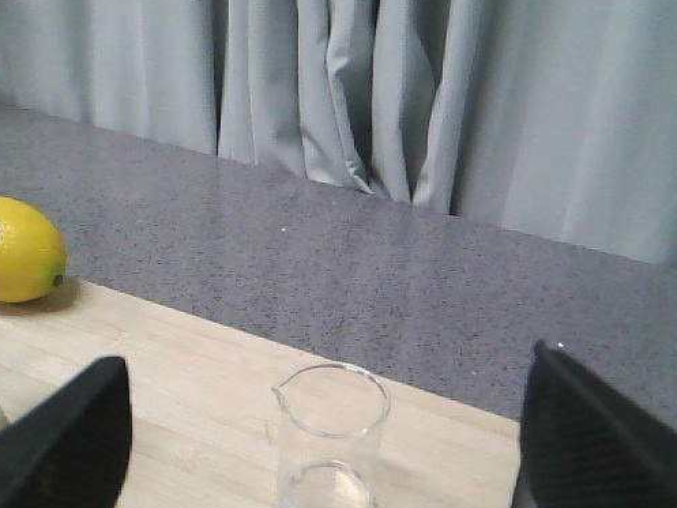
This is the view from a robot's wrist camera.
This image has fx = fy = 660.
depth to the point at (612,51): 0.569 m.
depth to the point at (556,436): 0.104 m.
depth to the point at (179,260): 0.546 m.
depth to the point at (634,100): 0.577 m.
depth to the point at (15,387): 0.368 m.
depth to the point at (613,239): 0.634 m.
